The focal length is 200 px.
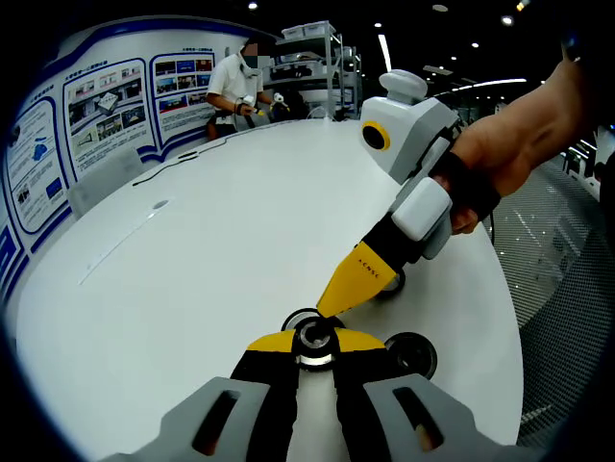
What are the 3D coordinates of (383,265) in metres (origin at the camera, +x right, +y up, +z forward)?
(0.038, -0.015, 0.103)

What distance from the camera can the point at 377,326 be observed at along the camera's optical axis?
142 mm

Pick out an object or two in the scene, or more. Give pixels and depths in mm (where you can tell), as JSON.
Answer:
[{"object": "black rubber ring", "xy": [291, 319]}, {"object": "small metal wheel", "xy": [315, 339], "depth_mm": 122}]

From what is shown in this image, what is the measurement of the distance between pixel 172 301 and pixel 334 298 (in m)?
0.17

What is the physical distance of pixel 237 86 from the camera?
44.54 inches

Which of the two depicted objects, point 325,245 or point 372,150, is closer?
point 372,150

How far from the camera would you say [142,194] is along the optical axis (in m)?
0.43

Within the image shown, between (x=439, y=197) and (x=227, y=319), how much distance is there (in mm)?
177

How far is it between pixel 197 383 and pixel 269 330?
0.245 ft

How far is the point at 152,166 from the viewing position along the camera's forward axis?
5.124 ft

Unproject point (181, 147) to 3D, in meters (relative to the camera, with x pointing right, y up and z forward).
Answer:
(-1.506, 1.022, 1.839)

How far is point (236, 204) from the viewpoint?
314mm

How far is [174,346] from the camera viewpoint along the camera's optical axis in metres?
0.12

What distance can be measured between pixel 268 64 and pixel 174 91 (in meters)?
1.21

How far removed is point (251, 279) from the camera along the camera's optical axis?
0.615ft

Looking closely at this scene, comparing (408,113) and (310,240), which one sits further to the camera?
(310,240)

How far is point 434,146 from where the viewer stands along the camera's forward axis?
10.4cm

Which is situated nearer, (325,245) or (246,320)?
(246,320)
